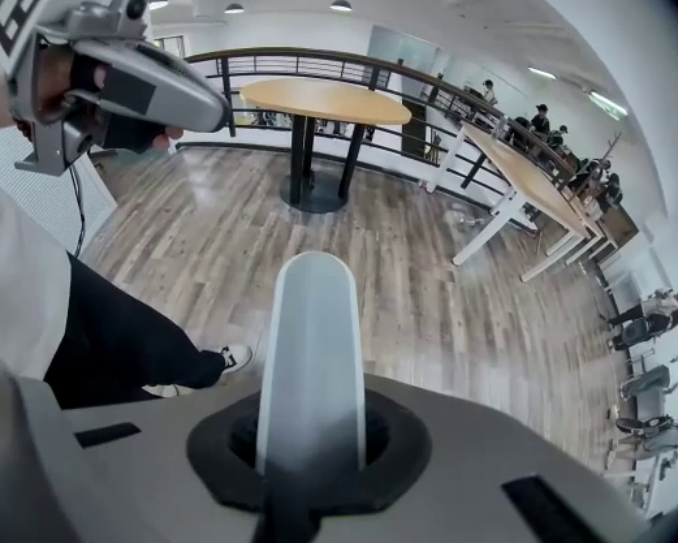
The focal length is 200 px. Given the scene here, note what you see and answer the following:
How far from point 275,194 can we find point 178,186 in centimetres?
89.2

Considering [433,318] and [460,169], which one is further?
[460,169]

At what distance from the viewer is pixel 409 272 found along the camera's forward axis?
4.193ft

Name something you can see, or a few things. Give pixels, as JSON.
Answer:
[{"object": "handle", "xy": [311, 356]}]

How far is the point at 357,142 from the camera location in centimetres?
115.3

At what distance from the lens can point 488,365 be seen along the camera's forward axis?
41.49 inches

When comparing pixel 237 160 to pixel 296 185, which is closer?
pixel 296 185

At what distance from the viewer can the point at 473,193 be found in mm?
1979

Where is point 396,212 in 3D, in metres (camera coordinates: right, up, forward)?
(0.477, 0.480, 1.573)

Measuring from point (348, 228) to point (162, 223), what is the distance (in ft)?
4.514

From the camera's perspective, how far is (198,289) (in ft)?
3.027

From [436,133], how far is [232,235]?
553.9cm

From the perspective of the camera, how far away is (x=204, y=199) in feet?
4.134

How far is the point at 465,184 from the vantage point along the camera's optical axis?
1903 mm

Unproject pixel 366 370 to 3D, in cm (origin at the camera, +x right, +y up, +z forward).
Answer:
(14.2, -49.0, 91.9)

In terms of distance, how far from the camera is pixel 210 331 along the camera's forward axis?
83.6 centimetres

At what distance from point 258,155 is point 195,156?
689 mm
